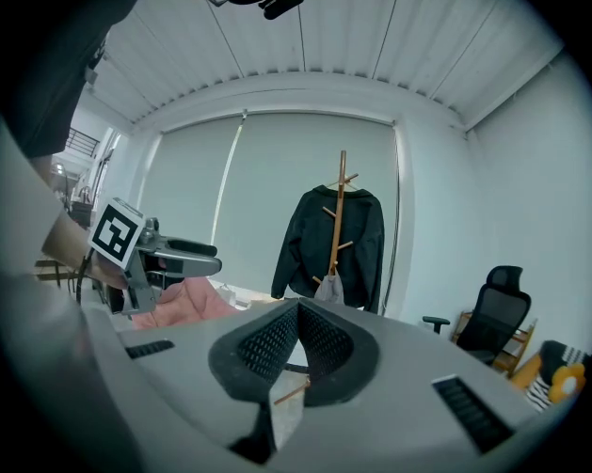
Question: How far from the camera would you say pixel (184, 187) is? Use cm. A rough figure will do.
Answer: 150 cm.

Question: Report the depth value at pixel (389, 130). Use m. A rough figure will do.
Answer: 1.21 m.

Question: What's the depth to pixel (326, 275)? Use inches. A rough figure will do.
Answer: 30 in.

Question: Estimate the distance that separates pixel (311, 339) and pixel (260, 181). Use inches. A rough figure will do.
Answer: 57 in.

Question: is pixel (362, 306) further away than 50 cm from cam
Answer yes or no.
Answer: Yes.

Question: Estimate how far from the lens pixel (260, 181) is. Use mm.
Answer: 1343 mm.

